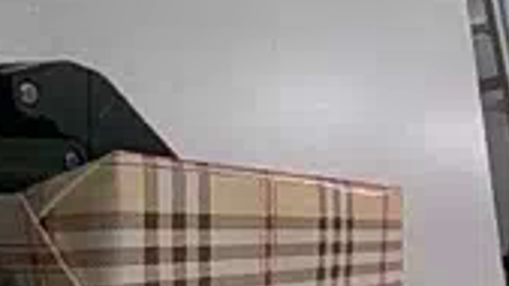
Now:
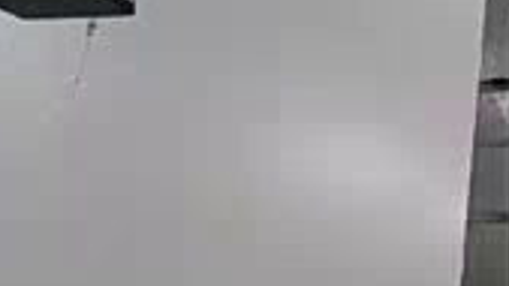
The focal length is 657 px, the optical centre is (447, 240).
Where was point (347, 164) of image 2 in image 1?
out of view
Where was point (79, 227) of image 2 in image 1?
out of view
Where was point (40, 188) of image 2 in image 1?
out of view
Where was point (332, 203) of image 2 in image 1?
out of view
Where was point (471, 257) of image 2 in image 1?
hidden
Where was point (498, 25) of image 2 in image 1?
out of view
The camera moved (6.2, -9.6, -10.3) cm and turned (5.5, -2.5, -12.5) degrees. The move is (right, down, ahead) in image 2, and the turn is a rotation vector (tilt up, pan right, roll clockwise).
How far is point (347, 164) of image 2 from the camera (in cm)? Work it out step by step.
Match in image 1: out of view, so can't triangulate
Estimated depth ~ 53.3 cm
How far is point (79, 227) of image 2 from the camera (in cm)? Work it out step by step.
Match in image 1: out of view, so can't triangulate
Estimated depth ~ 32.8 cm
